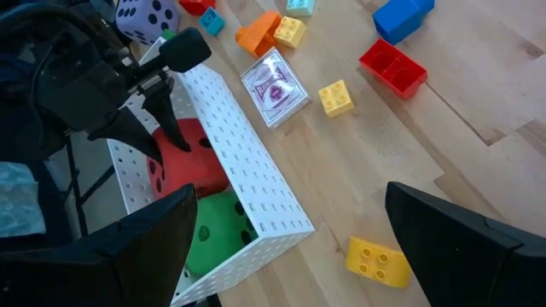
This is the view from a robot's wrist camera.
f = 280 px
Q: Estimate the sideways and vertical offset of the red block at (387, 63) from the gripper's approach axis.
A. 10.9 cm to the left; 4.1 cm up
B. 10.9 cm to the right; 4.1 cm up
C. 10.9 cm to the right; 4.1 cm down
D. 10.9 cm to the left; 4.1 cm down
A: B.
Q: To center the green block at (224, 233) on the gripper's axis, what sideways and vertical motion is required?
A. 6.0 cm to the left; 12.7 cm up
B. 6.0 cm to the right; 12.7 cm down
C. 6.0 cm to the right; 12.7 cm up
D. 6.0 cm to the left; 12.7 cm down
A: D.
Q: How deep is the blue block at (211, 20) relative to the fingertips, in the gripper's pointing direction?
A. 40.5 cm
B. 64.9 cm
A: A.
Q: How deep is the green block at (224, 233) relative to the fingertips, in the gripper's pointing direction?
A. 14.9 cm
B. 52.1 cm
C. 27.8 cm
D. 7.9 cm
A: A.
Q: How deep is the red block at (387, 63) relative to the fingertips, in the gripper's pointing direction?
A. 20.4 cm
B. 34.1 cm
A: A.
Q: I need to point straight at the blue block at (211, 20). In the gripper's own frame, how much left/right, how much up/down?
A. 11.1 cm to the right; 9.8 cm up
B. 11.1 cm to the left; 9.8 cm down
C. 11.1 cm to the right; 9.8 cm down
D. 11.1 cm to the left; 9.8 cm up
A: D.
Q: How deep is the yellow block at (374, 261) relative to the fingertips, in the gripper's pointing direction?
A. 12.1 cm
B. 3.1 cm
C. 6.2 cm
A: A.
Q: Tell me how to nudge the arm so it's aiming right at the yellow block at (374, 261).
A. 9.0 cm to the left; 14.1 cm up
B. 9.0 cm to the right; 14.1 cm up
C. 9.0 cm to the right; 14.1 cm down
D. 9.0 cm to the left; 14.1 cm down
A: C.
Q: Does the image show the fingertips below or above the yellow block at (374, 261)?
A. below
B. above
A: B.
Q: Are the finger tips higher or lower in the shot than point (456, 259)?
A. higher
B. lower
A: A.
